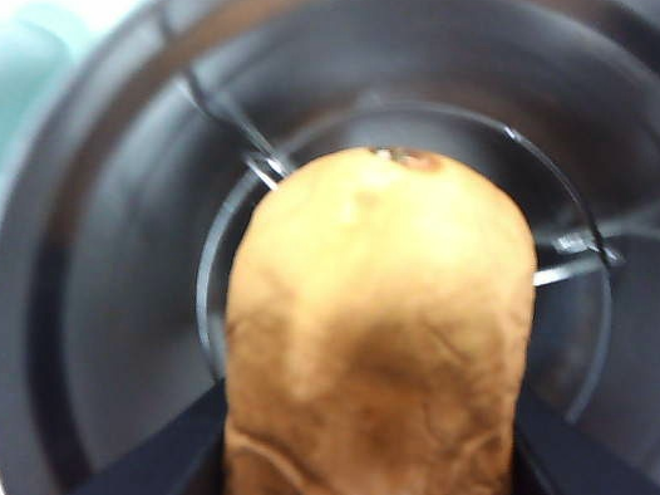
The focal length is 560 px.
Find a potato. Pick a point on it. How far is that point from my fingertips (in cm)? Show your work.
Where the fingertips would meet: at (364, 366), depth ≈ 12.3 cm
Potato: at (379, 333), depth ≈ 7.4 cm
Ahead = object depth - fingertip depth = 7.4 - 12.3 = -4.9 cm
Right of the fingertips ≈ 0.2 cm
Down from the fingertips ≈ -1.6 cm
Total distance = √(ahead² + right² + down²) = √((-4.9)² + 0.2² + (-1.6)²) = 5.2 cm
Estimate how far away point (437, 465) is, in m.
0.074
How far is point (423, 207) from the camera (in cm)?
7.7
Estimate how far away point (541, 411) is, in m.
0.090
